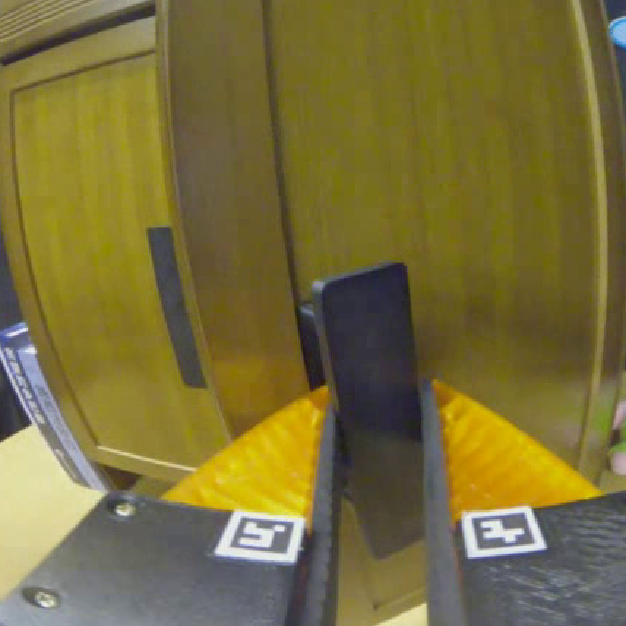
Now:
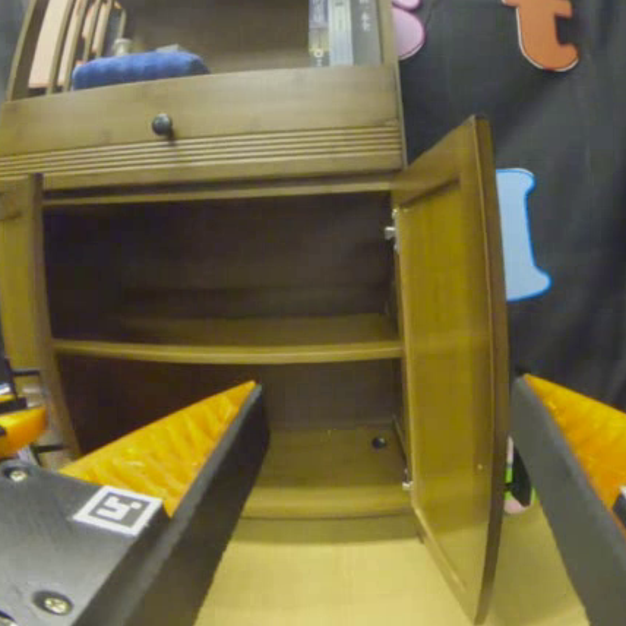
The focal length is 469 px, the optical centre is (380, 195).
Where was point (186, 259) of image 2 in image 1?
hidden
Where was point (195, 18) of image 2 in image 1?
out of view
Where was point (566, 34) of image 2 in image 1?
out of view
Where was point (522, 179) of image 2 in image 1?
out of view
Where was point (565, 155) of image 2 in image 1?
out of view
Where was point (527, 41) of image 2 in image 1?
out of view
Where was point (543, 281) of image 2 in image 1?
out of view
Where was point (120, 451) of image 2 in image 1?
on the gripper
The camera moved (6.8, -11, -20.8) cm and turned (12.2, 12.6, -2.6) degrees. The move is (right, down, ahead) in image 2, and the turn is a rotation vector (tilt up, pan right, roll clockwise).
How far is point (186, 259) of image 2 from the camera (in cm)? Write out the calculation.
Match in image 1: hidden, so can't triangulate
Depth ≈ 84.1 cm
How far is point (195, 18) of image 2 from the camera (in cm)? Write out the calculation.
Match in image 1: out of view, so can't triangulate
Depth ≈ 99.6 cm
